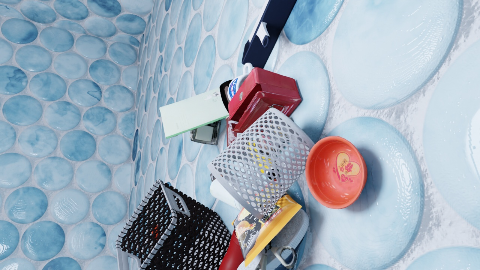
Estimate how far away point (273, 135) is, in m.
0.818
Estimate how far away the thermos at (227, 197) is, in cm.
99.9
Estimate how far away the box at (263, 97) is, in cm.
85.0
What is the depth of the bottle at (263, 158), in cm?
89.7
